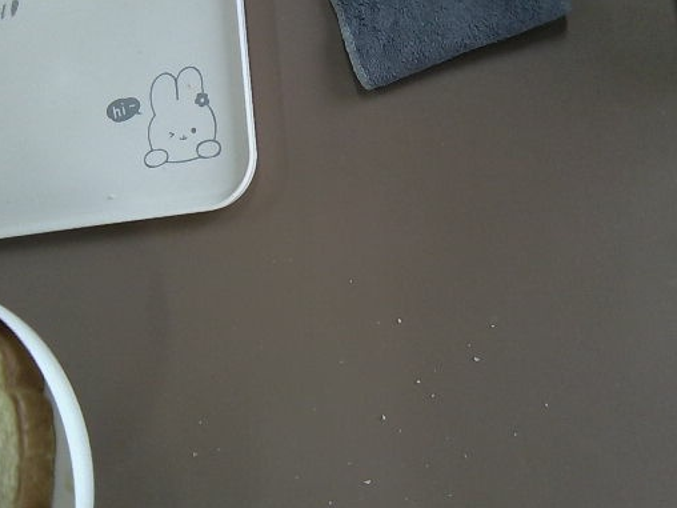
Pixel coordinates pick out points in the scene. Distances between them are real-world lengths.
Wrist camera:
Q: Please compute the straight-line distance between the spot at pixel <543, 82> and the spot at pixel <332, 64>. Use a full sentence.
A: Measured point to point, the spot at pixel <543, 82> and the spot at pixel <332, 64> are 12.7 cm apart.
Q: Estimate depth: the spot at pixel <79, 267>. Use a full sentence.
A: The estimated depth of the spot at pixel <79, 267> from the camera is 44.9 cm.
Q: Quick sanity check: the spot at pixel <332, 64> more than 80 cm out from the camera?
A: nope
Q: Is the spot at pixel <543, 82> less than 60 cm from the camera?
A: yep
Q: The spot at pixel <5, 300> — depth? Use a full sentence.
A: The distance between the lens and the spot at pixel <5, 300> is 47.4 cm.
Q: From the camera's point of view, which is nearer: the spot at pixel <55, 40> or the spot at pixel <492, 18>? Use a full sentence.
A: Looking at the spot at pixel <55, 40> and the spot at pixel <492, 18>, what sits nearer the lens is the spot at pixel <492, 18>.
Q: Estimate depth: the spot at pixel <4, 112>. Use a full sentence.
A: Seen from the camera, the spot at pixel <4, 112> lies at a depth of 47.0 cm.
